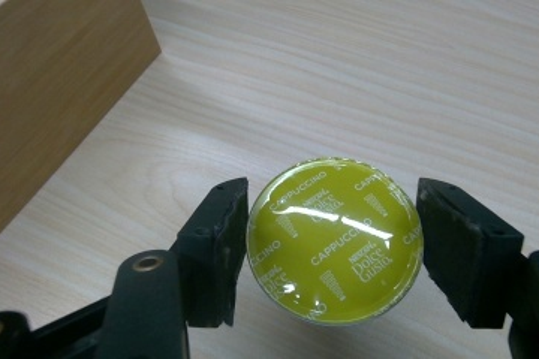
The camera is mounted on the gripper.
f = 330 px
For the yellow-green coffee capsule, the width is 2 inches.
